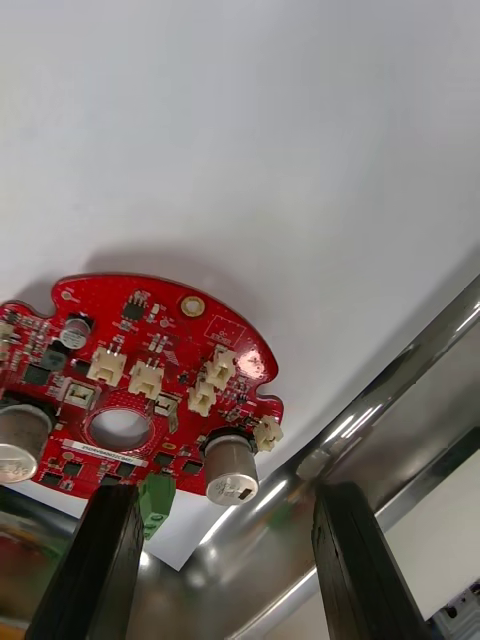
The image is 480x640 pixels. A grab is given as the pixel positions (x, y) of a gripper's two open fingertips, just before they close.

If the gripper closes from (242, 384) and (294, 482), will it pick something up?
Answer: No

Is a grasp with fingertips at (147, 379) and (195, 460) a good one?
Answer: No

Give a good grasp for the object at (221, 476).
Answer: [[225, 411], [262, 481]]

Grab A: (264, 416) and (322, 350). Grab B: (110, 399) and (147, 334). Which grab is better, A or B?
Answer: B

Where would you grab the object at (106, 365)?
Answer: [[108, 404], [150, 328]]

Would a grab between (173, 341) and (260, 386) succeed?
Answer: Yes

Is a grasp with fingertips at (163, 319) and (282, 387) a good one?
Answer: Yes

